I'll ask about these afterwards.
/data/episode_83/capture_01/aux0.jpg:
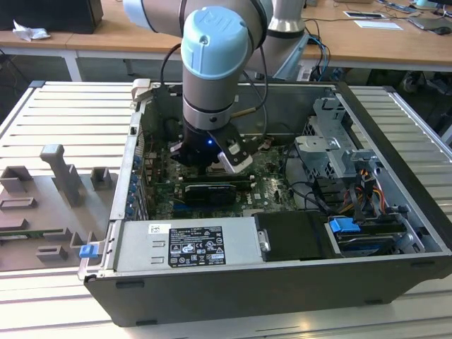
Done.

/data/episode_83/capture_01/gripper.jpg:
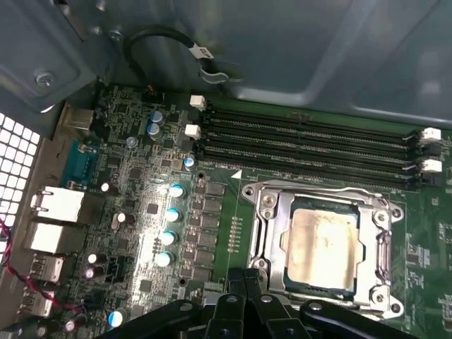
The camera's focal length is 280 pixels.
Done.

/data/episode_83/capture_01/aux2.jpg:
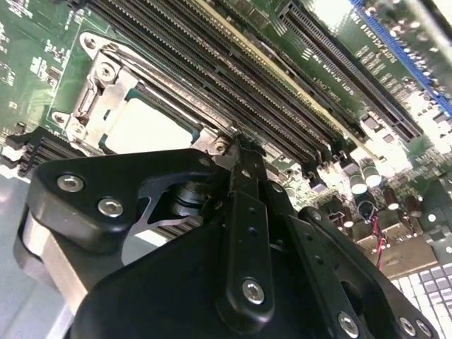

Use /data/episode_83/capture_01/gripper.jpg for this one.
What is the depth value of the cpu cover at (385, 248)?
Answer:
0.165 m
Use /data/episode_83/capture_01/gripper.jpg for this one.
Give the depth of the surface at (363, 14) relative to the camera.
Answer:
0.115 m
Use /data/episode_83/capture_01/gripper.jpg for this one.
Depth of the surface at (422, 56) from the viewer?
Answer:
0.132 m
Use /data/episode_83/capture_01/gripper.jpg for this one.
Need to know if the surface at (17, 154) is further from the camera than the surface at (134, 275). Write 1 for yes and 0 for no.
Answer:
0
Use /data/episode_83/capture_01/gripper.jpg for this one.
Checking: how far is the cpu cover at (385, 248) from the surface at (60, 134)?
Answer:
0.203 m
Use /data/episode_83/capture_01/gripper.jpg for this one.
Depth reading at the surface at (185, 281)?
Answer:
0.167 m
